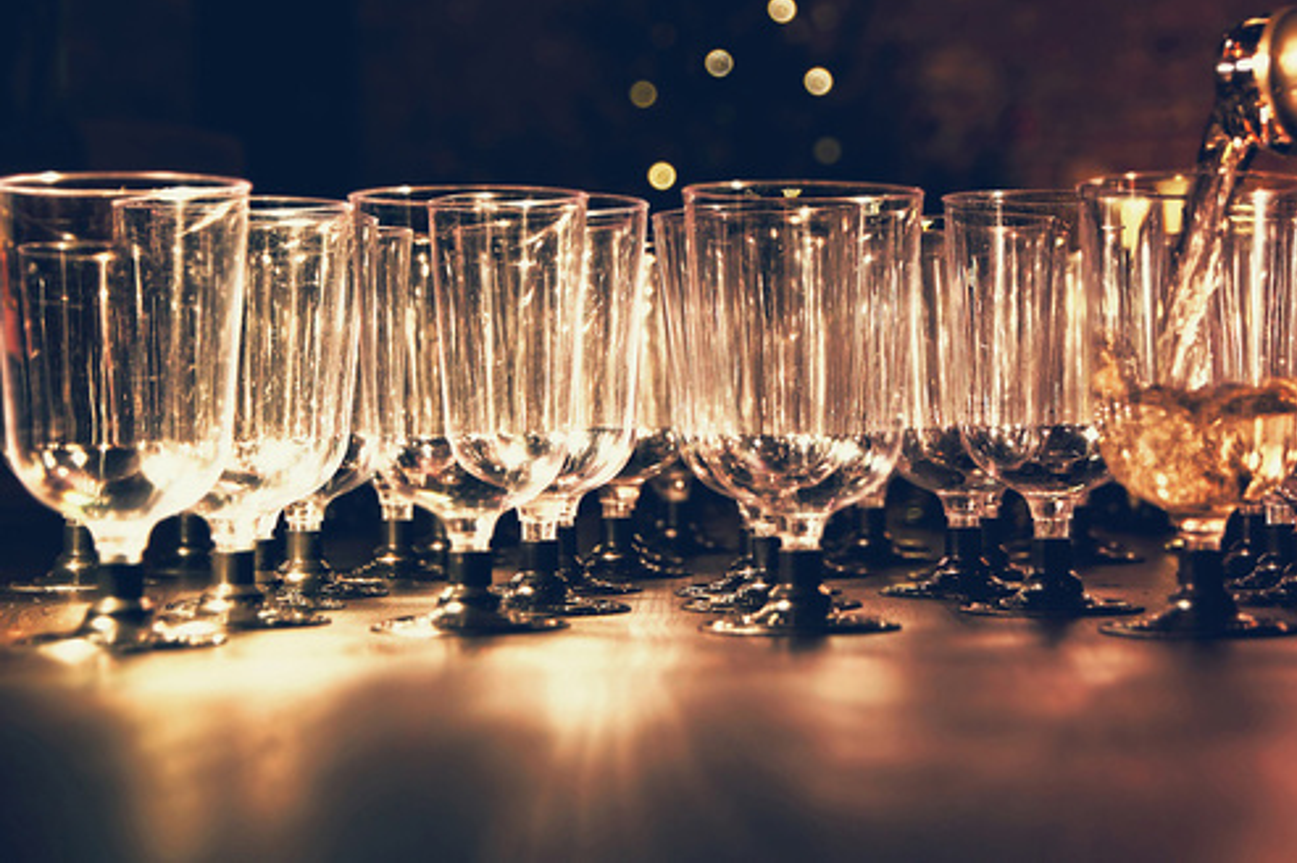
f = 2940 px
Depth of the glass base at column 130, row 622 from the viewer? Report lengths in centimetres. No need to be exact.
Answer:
81 cm
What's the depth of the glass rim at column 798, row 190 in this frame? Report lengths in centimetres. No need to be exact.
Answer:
89 cm
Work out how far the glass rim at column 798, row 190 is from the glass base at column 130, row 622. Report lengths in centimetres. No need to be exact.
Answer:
23 cm
